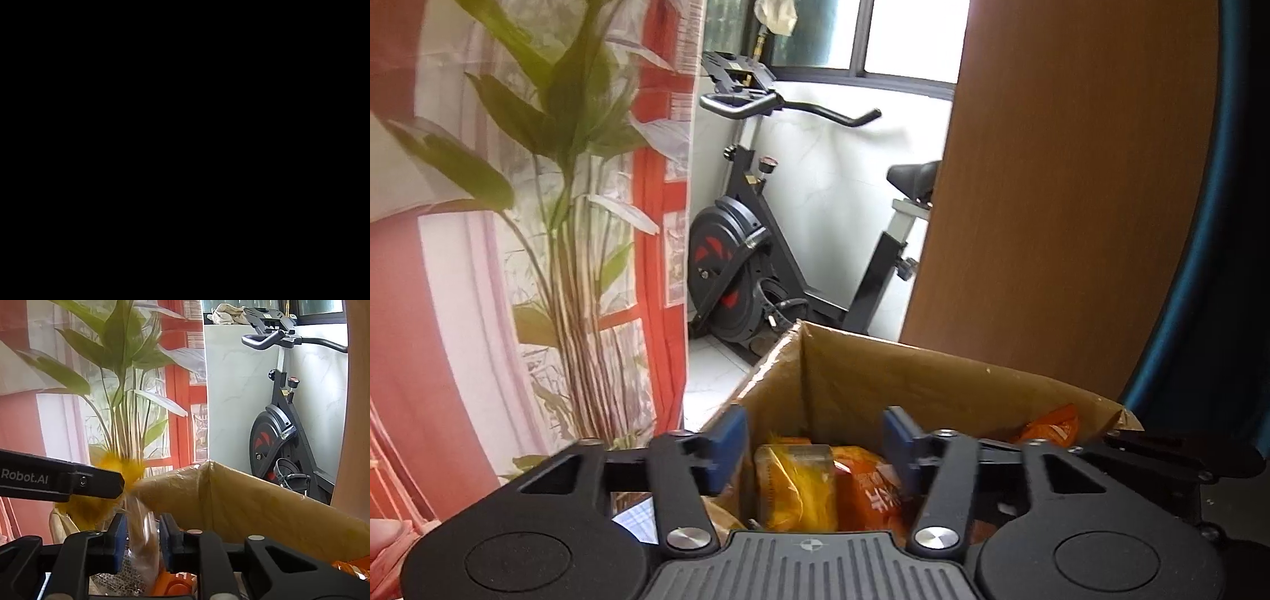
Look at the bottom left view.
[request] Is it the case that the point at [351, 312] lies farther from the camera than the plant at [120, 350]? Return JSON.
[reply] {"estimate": false}
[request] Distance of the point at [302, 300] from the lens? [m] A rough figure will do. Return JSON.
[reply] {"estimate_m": 1.43}
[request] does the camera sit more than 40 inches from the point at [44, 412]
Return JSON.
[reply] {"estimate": false}
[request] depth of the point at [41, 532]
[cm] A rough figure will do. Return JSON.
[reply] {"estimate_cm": 57}
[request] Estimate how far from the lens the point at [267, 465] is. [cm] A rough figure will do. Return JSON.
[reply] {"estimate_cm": 132}
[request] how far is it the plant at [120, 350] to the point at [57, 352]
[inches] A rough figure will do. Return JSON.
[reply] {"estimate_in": 5}
